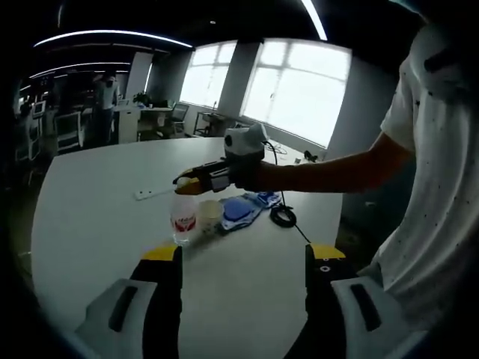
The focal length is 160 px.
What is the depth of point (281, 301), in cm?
26.3
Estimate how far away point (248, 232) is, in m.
0.452
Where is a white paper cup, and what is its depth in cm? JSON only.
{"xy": [210, 209], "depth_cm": 38.1}
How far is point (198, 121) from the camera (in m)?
3.313
